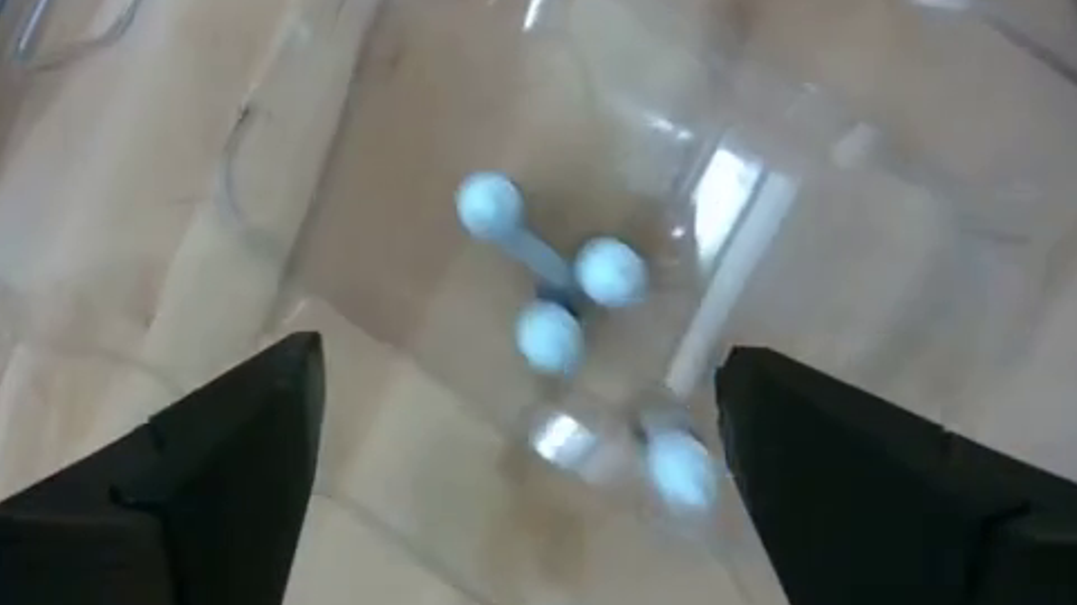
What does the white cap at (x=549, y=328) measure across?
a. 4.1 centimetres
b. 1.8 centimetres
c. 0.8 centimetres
b.
